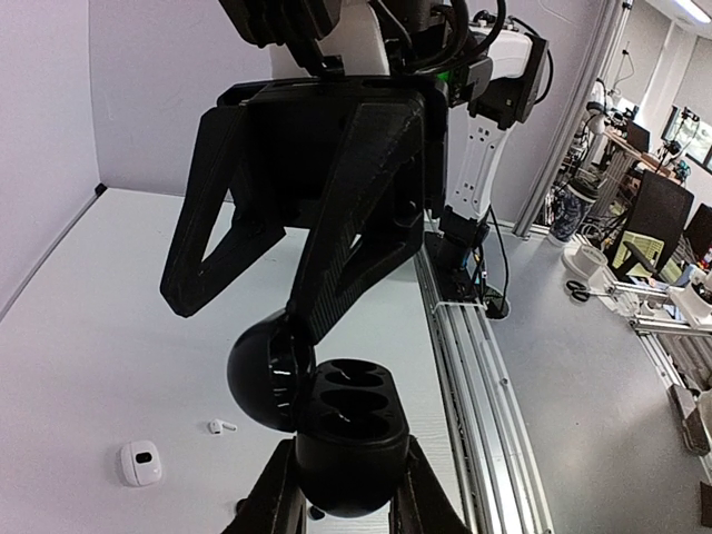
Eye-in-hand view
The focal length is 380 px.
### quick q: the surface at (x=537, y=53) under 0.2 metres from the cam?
No

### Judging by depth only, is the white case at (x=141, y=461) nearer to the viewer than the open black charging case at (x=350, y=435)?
No

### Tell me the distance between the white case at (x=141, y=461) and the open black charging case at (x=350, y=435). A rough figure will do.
Approx. 0.40 metres

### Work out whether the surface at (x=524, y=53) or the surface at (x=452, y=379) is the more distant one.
The surface at (x=452, y=379)

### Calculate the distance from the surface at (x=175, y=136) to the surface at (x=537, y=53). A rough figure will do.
Approx. 0.70 metres

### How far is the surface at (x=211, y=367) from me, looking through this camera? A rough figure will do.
Approx. 0.48 metres

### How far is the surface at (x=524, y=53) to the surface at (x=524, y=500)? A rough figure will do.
Approx. 0.54 metres

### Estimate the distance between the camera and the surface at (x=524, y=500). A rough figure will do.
Approx. 0.38 metres

